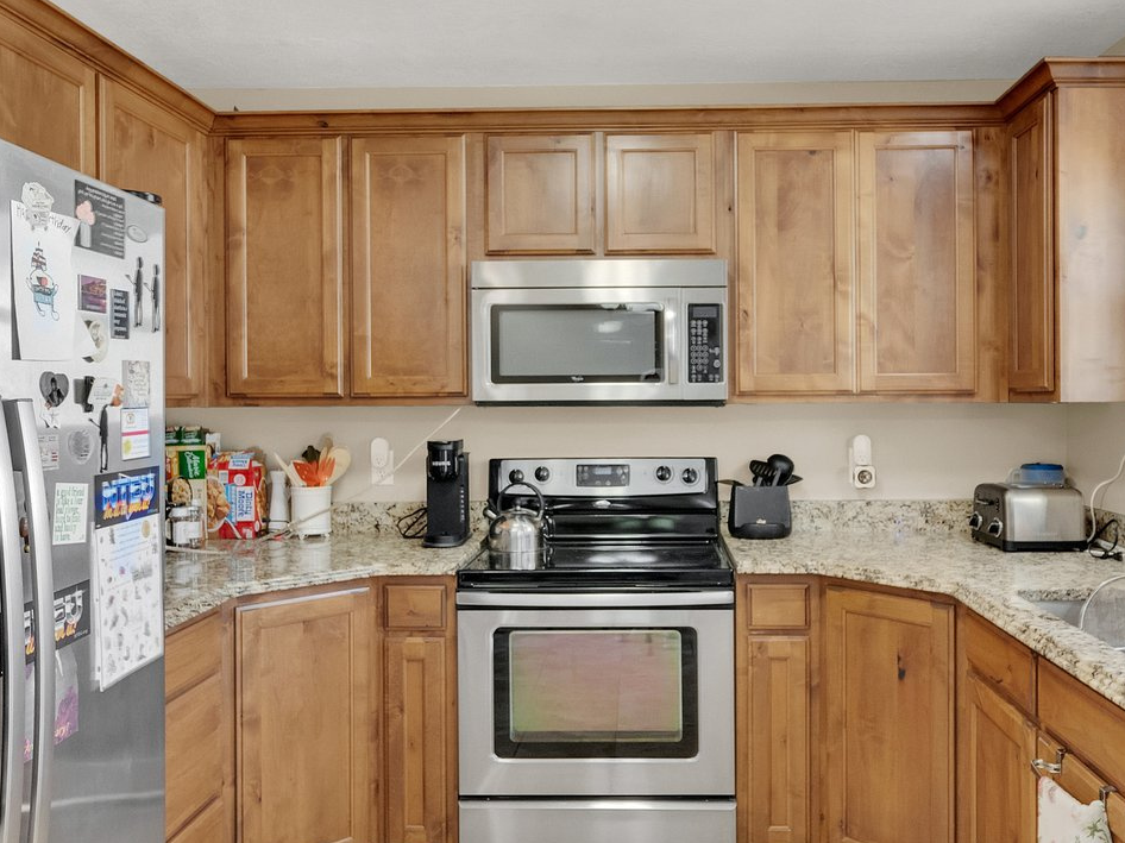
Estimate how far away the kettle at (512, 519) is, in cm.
295.5
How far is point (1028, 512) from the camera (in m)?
2.941
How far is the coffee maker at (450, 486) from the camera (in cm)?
318.8
